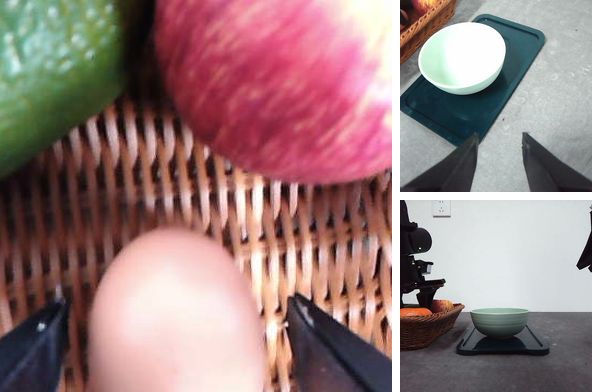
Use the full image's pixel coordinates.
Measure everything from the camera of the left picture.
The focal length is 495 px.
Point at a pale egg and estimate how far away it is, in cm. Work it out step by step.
Pixel: (175, 345)
Endpoints: (89, 341), (263, 341)
Span in the image = 263 − 89 = 174 px
Actual span ≈ 4.1 cm
Depth = focal length × actual span ÷ span in the image = 495 × 4.1 ÷ 174 = 11.7 cm
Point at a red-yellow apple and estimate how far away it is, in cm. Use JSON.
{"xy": [333, 39], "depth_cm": 7.2}
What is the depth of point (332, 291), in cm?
14.8
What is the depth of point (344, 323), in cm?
15.0
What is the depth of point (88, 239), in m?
0.141
